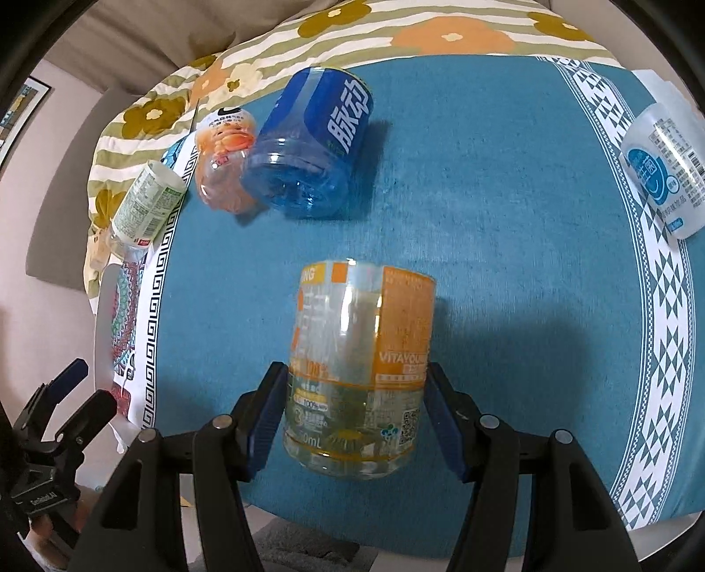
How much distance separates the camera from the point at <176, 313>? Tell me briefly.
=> Maybe 0.215 metres.
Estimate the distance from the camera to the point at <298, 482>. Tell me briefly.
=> The camera is 0.144 metres from the point at <298, 482>.
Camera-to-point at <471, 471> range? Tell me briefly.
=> It's roughly 0.059 metres from the lens.
